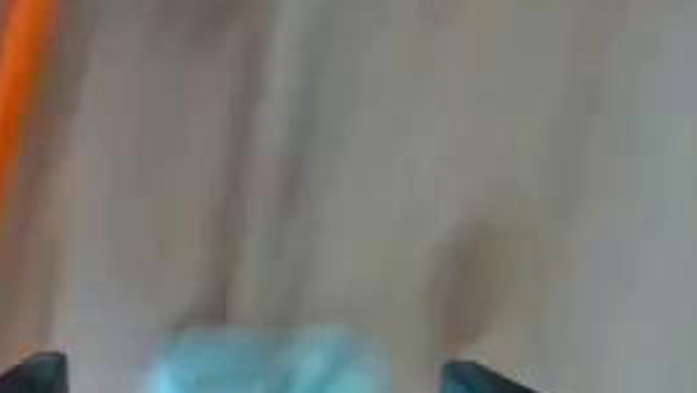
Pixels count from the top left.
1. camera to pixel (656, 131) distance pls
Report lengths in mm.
280 millimetres
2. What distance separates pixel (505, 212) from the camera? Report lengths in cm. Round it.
26 centimetres
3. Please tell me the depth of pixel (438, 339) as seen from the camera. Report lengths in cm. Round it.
25 centimetres
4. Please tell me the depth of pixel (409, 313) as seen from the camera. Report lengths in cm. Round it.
24 centimetres
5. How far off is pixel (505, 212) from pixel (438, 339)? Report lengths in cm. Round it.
4 centimetres
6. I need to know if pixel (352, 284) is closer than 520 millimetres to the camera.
Yes
